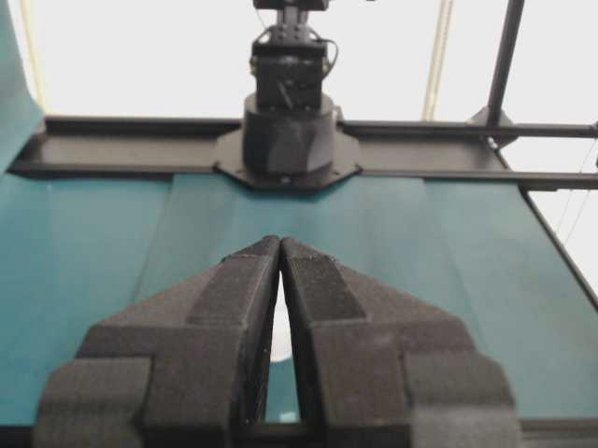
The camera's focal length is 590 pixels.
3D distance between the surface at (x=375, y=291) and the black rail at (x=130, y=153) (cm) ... 76
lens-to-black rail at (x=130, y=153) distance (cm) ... 83
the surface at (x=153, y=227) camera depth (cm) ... 67
